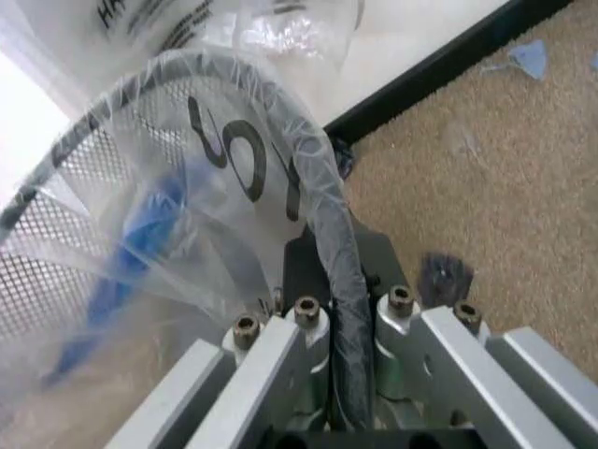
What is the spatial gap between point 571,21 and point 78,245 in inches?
23.11

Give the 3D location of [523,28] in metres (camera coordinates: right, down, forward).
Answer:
(0.316, -0.211, 0.418)

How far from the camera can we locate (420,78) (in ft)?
1.447

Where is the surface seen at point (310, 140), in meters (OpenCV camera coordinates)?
(0.005, -0.024, 0.111)

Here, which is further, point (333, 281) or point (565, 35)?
point (565, 35)

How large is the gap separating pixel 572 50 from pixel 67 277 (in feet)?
1.875

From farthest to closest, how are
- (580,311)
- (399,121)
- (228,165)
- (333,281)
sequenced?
(399,121), (580,311), (228,165), (333,281)

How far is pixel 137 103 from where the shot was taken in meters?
0.155

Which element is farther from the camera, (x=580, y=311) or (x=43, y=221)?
(x=580, y=311)

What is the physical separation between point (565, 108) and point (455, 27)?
0.504 ft

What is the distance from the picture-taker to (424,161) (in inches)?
16.87

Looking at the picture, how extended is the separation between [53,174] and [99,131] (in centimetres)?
3.5

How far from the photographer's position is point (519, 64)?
1.349 ft

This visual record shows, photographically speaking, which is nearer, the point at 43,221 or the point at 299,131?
the point at 299,131

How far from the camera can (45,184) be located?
0.169 meters

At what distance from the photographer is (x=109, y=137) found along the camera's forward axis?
16.4cm

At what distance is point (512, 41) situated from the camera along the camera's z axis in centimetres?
42.5

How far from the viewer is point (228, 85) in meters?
0.135

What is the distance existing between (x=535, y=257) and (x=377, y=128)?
0.817ft

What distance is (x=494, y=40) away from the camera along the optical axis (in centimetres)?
42.3

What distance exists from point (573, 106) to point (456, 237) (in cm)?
18.3

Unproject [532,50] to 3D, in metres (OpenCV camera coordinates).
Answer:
(0.321, -0.184, 0.410)

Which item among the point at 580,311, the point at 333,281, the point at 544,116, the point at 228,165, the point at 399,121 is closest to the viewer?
the point at 333,281
